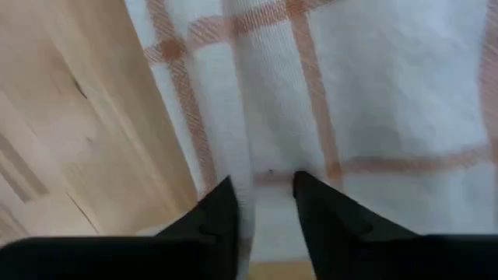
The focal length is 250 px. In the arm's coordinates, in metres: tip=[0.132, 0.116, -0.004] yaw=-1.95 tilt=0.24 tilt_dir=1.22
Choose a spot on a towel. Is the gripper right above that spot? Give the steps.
Towel: at (261, 175)
Spot straight below the gripper: (272, 183)
Error right in the picture ≈ -0.006 m
Error up in the picture ≈ 0.003 m
Picture right, in the arm's axes = (cos(yaw), sin(yaw)) = (cos(-1.95), sin(-1.95)) = (-0.370, -0.929)
Picture up, in the arm's axes = (-sin(yaw), cos(yaw)) = (0.929, -0.370)
Move = error right × picture right + error up × picture up = -0.006 × (-0.370, -0.929) + 0.003 × (0.929, -0.370) = (0.005, 0.004) m
New position = tip + move = (0.132, 0.116) + (0.005, 0.004) = (0.137, 0.120) m
Length of the move = √(0.005² + 0.004²) = 0.006 m
Lined up (within 0.02 m)? 0.006 < 0.02, so yes
